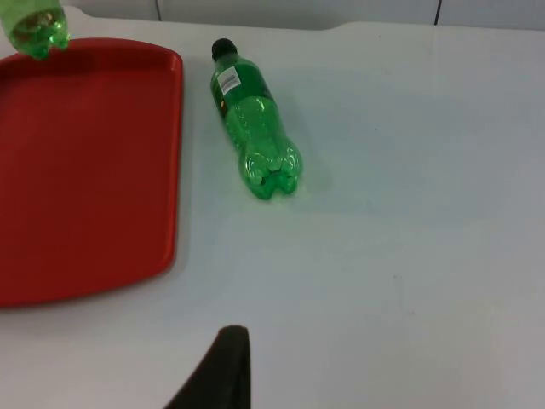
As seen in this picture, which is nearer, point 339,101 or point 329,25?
point 339,101

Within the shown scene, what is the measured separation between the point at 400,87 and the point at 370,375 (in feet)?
1.211

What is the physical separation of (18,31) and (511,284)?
50.7 centimetres

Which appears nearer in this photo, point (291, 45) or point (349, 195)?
point (349, 195)

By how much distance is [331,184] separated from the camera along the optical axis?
20.77 inches

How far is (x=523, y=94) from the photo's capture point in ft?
1.995

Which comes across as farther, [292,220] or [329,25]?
[329,25]

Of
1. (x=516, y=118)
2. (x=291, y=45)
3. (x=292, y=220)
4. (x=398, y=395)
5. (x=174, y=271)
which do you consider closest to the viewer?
(x=398, y=395)

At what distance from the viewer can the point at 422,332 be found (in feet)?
1.371

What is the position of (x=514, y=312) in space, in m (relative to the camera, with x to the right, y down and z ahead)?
(0.198, 0.076, 0.426)

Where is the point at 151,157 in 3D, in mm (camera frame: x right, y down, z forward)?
(-130, -67, 562)

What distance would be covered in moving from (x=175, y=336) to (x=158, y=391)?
4.5cm

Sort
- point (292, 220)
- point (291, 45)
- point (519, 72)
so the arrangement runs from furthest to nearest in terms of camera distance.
point (291, 45)
point (519, 72)
point (292, 220)

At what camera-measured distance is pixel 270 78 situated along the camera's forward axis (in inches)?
25.56

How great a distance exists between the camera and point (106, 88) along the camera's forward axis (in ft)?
2.123

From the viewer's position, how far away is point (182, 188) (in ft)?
1.744

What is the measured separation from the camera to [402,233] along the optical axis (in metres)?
0.483

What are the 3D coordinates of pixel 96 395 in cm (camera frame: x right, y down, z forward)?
(-13.2, 13.3, 39.5)

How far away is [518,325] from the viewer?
418 mm

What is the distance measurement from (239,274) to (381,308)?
4.93 inches

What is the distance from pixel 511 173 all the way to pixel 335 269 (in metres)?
0.216

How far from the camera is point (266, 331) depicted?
16.66 inches

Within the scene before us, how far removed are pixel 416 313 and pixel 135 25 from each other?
0.566m
